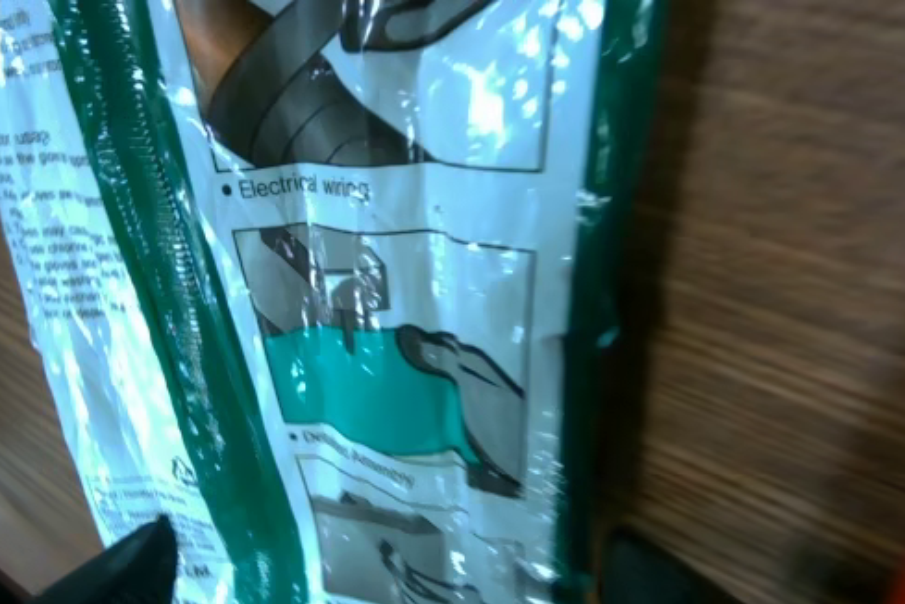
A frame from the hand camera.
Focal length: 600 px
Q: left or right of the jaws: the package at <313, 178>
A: left
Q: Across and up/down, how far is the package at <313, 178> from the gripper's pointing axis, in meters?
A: left: 0.010, then up: 0.056
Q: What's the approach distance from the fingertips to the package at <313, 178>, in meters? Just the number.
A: 0.011
